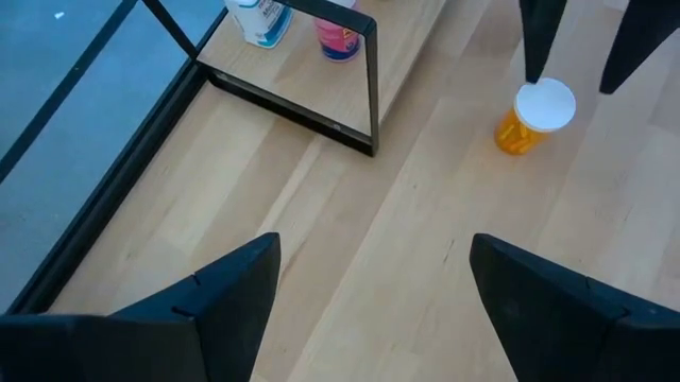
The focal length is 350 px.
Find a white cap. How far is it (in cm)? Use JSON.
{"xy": [544, 100], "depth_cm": 27.4}
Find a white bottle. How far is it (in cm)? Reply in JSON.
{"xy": [258, 20], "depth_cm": 30.1}
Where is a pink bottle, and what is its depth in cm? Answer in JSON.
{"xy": [338, 38], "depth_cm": 28.7}
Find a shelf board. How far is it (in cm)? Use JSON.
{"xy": [289, 69], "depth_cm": 32.7}
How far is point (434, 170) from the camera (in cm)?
33.5
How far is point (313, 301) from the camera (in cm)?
31.3
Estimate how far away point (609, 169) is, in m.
0.319
